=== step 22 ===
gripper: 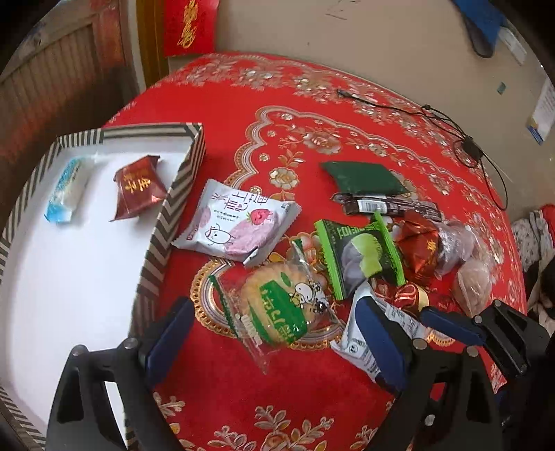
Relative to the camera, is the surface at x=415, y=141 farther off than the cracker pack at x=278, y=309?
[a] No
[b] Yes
b

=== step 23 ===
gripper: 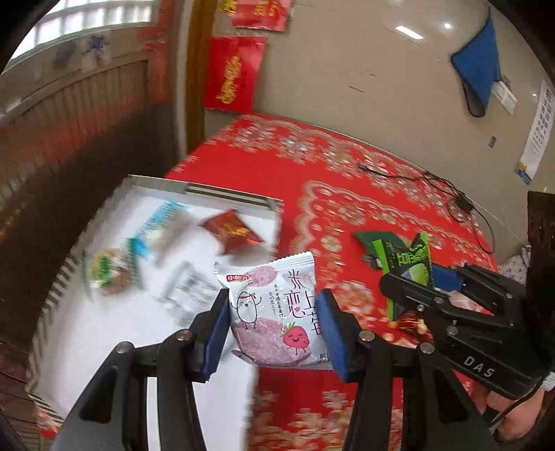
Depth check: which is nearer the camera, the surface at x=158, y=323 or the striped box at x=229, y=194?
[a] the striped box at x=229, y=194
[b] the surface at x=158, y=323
b

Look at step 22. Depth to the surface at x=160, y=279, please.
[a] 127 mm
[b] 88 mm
a

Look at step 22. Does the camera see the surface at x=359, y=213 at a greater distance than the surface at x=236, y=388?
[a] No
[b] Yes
b

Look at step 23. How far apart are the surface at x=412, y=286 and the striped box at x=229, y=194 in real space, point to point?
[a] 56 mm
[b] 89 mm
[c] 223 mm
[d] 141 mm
c

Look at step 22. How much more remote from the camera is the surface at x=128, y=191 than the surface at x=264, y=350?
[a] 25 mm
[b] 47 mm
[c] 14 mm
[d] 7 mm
a

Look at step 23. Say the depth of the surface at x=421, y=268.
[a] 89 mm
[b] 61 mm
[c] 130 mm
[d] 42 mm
c

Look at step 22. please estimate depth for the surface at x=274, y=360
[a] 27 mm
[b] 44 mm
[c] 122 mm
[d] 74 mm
c

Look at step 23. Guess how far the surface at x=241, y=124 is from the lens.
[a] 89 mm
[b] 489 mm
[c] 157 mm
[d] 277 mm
b

